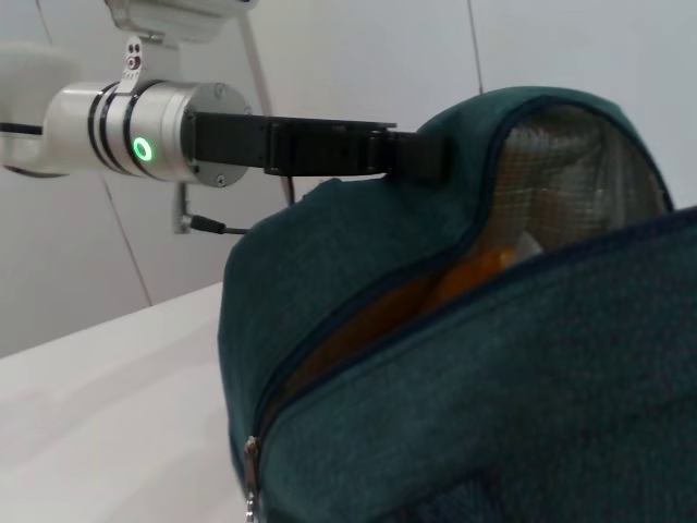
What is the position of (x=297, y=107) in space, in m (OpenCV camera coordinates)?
(-0.108, -0.290, 1.228)

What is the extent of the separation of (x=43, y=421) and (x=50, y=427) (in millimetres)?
18

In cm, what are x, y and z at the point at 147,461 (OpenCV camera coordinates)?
(-15.7, 14.9, 50.0)

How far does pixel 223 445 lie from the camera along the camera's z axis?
1.649 ft

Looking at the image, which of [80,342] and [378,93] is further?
[378,93]

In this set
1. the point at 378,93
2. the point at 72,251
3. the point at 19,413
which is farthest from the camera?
the point at 72,251

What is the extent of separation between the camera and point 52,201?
1304 millimetres

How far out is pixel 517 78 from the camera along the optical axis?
0.613 metres

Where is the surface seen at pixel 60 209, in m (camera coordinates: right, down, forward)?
(-0.582, -0.106, 1.311)

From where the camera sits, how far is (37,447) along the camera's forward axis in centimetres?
54.5

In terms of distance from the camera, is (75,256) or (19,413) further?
(75,256)

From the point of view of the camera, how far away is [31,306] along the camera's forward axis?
52.55 inches

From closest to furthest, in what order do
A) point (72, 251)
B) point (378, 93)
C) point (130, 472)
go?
1. point (130, 472)
2. point (378, 93)
3. point (72, 251)

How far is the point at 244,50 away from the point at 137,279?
525mm

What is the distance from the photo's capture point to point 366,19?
0.854 meters

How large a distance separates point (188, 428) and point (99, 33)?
1.007 metres

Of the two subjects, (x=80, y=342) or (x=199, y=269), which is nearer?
(x=80, y=342)

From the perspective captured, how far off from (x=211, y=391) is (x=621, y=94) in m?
0.412

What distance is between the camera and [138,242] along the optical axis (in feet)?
4.532

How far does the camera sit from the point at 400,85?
83.1cm

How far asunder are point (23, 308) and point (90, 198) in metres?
0.259

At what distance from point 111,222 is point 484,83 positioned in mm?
927

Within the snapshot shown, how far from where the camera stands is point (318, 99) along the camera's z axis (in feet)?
3.656
